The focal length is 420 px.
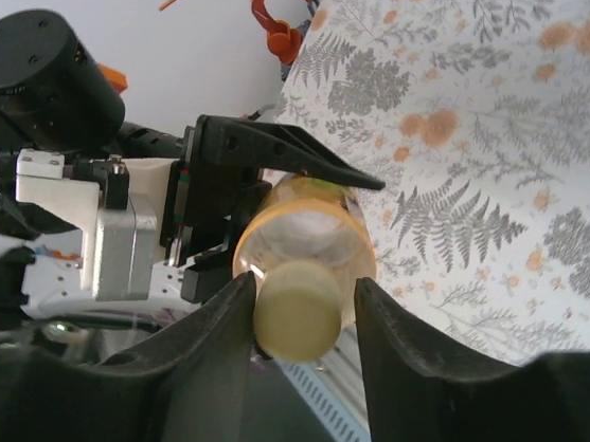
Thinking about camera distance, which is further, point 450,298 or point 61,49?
point 450,298

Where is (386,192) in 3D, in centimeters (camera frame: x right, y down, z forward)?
(11.6, -3.6, 52.9)

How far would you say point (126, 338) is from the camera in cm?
104.1

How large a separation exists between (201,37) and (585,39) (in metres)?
0.573

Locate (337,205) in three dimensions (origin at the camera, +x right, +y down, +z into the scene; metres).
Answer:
(0.018, -0.007, 0.180)

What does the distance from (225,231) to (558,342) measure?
0.975 ft

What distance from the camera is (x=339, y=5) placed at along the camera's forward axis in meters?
0.698

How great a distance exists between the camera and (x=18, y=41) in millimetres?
216

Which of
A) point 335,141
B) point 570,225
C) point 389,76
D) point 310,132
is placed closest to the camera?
point 570,225

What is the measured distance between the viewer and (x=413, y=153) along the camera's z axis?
20.09 inches

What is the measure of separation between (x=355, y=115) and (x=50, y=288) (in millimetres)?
450

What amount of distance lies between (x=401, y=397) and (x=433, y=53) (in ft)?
1.748

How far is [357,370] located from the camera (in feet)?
1.638

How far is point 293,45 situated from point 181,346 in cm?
82.8

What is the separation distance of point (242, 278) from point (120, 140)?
0.176 metres

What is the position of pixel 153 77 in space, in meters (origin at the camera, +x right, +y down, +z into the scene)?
(-0.238, -0.241, 0.711)

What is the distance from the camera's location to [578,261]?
0.347 m

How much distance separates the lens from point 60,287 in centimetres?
48.1

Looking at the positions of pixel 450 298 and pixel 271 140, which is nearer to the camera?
pixel 271 140

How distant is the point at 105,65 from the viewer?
66.5cm

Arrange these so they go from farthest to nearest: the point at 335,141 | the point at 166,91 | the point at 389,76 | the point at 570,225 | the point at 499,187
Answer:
1. the point at 166,91
2. the point at 335,141
3. the point at 389,76
4. the point at 499,187
5. the point at 570,225

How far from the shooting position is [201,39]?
728 mm

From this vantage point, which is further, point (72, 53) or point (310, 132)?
point (310, 132)
